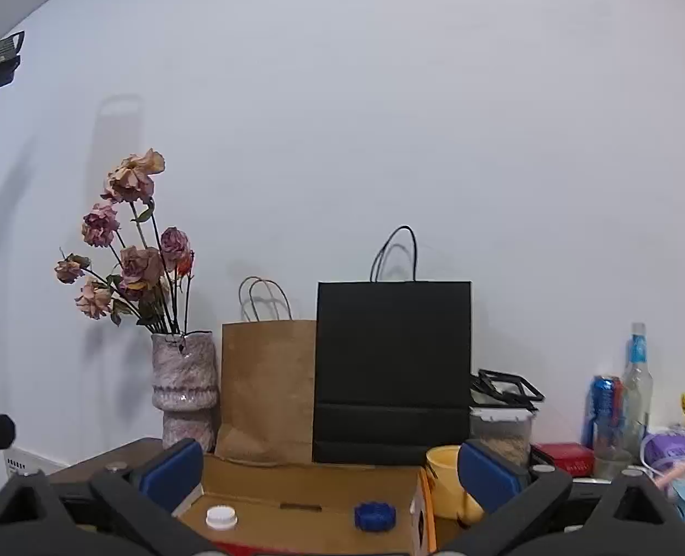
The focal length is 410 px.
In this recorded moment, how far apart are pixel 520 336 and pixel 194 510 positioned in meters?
0.62

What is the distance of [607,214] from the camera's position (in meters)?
0.68

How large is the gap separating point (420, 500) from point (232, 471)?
27.2cm

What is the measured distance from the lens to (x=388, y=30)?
82.0 cm

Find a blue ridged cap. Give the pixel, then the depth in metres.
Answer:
[375, 515], 0.442 metres

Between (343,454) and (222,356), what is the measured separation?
0.32 meters

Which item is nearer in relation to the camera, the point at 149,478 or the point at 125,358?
the point at 149,478

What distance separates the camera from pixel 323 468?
503mm

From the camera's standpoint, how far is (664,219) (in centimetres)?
64.6

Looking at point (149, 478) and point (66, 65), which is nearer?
point (149, 478)

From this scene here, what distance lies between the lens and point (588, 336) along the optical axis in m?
0.67

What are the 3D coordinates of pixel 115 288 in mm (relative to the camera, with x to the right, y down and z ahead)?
(-446, 7, 722)

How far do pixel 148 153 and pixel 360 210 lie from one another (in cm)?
40.3

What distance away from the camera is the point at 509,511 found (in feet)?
0.22

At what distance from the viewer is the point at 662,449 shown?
41.3cm

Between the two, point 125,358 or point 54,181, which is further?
point 54,181

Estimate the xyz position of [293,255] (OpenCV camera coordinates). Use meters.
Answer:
(-0.097, -0.046, 0.805)

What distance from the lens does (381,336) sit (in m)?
0.64
